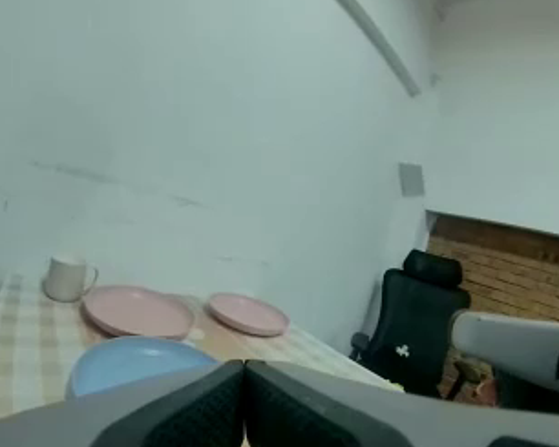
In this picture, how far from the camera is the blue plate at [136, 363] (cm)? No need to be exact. That's 38cm.
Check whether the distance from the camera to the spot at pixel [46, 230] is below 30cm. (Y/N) N.
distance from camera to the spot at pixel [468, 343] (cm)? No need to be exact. Looks like 14cm.
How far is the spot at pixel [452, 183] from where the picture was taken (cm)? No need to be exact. The depth is 158cm.
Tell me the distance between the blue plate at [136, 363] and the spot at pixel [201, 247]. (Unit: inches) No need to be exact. ~19in
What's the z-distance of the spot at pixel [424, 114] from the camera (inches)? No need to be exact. Close to 69in.
